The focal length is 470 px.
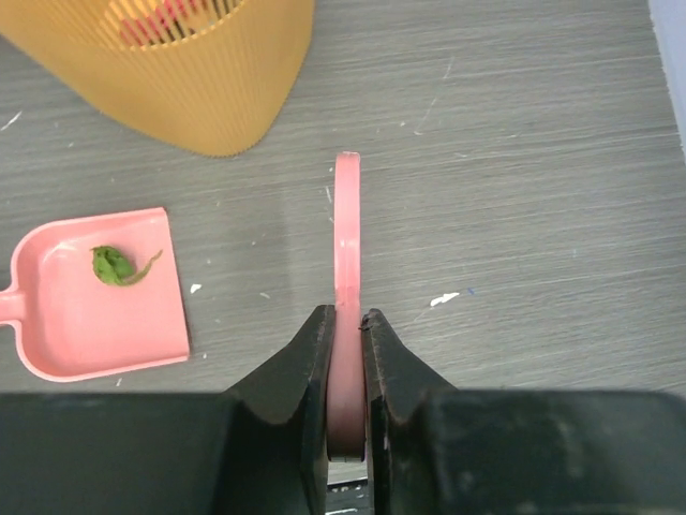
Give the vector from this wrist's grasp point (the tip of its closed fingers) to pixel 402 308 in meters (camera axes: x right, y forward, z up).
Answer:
(0.055, 0.289, -0.028)

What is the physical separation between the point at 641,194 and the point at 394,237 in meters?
0.263

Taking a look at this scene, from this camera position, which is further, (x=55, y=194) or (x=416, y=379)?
(x=55, y=194)

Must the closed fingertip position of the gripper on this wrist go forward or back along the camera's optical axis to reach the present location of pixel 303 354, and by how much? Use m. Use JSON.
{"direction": "back", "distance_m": 0.047}

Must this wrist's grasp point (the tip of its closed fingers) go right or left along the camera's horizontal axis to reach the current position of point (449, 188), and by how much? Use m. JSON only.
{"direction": "right", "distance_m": 0.105}

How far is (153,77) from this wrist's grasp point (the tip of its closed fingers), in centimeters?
23.2

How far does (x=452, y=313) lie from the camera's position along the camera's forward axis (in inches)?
17.31

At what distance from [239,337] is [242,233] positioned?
9.7 centimetres

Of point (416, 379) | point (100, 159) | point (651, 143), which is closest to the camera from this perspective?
point (416, 379)

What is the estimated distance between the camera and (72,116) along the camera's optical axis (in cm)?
45.1

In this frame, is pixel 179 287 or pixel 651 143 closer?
pixel 179 287

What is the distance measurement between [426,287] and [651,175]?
0.882 ft

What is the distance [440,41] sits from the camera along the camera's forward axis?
482 mm

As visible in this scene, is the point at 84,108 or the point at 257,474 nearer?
the point at 257,474

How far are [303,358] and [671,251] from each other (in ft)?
1.639

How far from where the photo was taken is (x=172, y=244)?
435mm

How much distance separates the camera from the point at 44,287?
16.26 inches

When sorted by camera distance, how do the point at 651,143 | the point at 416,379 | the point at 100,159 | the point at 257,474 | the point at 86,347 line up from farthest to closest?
the point at 651,143 > the point at 100,159 > the point at 86,347 > the point at 416,379 > the point at 257,474

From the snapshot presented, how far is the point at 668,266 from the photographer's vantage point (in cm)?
45.8

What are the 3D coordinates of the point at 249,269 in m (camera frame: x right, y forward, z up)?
(-0.087, 0.437, -0.012)

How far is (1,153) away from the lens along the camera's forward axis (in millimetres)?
442

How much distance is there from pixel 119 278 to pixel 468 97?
37.8cm

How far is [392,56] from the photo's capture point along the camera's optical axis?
0.477 metres

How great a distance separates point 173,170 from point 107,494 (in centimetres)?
45.3

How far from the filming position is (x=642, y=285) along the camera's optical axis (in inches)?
17.85

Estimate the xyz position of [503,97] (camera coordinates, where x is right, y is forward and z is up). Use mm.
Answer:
(166, 476, 166)

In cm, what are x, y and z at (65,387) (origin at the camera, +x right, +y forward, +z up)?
(-24.7, 41.6, -11.6)
